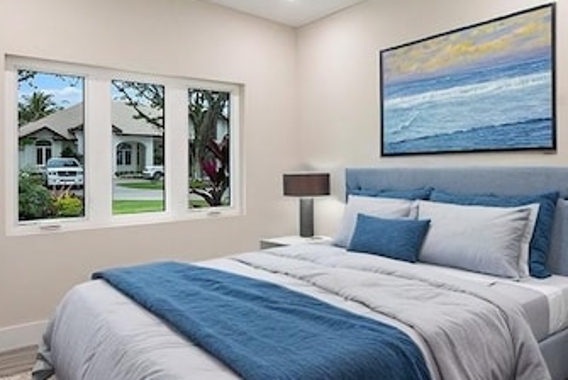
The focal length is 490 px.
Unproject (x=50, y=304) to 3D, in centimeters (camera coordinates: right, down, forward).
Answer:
(-175, 85, 392)

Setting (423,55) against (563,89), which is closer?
(563,89)

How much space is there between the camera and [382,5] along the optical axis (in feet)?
13.8

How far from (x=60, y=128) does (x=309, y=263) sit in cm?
240

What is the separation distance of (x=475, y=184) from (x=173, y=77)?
2797 mm

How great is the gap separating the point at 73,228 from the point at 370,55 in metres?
2.91

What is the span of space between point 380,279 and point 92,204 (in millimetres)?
2667

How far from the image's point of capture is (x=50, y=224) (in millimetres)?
4036

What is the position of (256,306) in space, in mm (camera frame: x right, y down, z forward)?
(-112, 516, 2238)

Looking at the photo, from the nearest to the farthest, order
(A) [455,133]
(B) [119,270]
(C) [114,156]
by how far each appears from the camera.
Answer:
(B) [119,270], (A) [455,133], (C) [114,156]

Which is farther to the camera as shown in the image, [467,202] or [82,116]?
[82,116]

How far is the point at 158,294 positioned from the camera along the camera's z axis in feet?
7.90

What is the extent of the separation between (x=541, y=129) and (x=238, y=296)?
224 centimetres

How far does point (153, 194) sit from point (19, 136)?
1158mm

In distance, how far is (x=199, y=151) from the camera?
15.8ft

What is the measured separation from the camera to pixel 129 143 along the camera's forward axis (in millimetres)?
4406

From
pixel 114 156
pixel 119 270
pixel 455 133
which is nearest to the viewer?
pixel 119 270

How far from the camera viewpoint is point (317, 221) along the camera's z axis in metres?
4.91

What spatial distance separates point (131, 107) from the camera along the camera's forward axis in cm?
439

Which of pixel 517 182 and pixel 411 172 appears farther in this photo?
pixel 411 172

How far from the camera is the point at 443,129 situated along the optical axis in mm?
3705

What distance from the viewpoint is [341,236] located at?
153 inches

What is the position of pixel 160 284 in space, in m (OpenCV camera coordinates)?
(-0.63, 0.48, 2.62)
